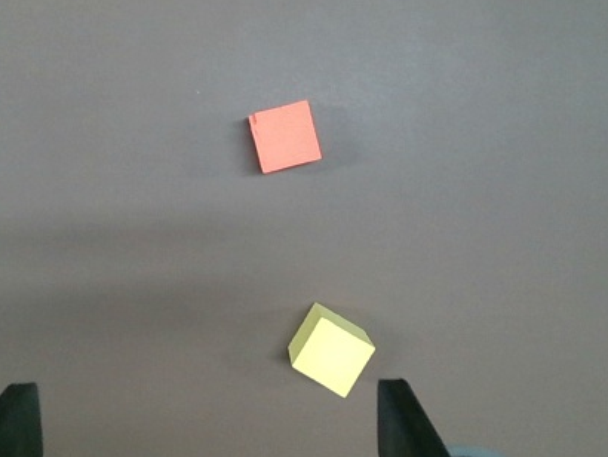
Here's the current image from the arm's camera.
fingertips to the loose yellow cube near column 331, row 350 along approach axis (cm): 39.1
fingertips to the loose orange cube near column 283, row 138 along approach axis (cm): 39.9
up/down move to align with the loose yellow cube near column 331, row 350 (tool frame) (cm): 15.8 down
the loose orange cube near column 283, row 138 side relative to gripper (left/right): right
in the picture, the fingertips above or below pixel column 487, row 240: below
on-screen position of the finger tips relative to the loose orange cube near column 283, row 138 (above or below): below
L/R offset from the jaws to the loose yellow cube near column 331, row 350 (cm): 9.7 right
